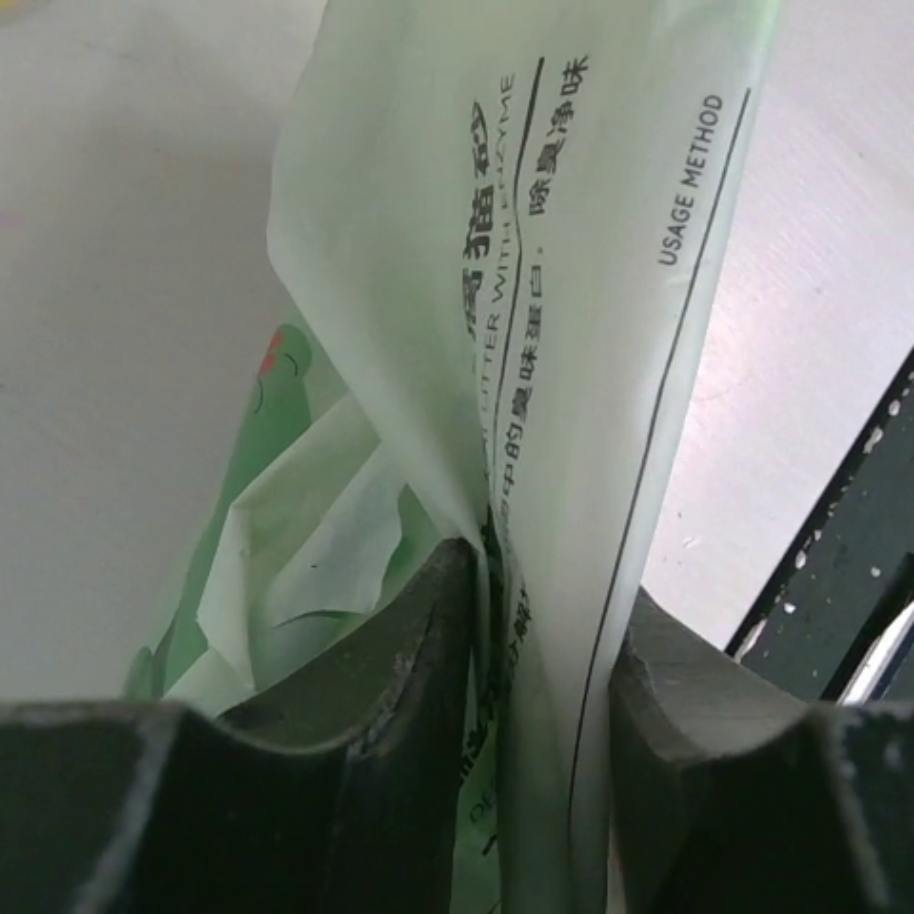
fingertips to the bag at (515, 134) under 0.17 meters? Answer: yep
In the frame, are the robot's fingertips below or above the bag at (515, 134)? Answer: below
